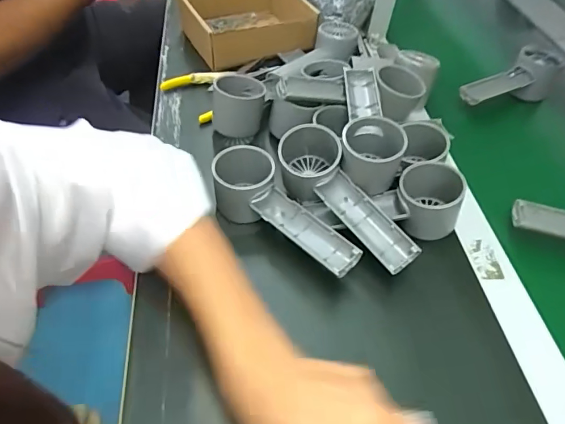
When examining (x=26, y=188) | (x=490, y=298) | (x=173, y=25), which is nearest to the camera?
(x=26, y=188)

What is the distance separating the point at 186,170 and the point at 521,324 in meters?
0.312

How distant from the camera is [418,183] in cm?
41.5

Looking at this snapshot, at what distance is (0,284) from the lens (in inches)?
10.37

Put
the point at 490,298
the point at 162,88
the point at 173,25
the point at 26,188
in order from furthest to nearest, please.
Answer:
the point at 173,25 → the point at 162,88 → the point at 490,298 → the point at 26,188

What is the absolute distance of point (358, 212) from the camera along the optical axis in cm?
39.8

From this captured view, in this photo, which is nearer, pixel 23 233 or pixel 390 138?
pixel 23 233

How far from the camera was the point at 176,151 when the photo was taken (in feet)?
1.139

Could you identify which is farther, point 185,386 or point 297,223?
point 297,223

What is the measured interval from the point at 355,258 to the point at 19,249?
0.244 metres

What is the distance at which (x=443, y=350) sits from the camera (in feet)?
1.159

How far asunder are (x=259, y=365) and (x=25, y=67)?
2.217 ft

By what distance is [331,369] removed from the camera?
27.1 centimetres

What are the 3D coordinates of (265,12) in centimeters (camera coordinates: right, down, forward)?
(-2.6, -31.2, 68.0)

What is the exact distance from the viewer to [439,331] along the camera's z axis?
36.1cm

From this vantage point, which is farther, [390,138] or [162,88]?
[162,88]

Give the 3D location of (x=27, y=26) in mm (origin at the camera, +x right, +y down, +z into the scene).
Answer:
(-394, -286, 673)

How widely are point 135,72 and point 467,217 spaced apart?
0.734 meters

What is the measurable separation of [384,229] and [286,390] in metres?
0.183

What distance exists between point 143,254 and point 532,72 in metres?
0.566

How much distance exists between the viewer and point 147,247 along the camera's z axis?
0.328 m

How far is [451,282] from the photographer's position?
0.389 meters

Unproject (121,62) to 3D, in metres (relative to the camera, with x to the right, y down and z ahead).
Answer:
(-0.329, -0.304, 0.886)
